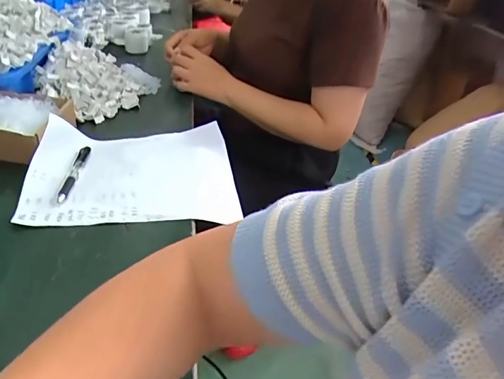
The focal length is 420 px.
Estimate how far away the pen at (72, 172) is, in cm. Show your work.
Edges: (87, 146), (58, 203)
True size across the view ≈ 9.1 cm
Apparent size = √((87 - 58)² + (203 - 146)²) = 64 px
Depth = focal length × true size / apparent size = 420 × 9.1 / 64 = 59.7 cm
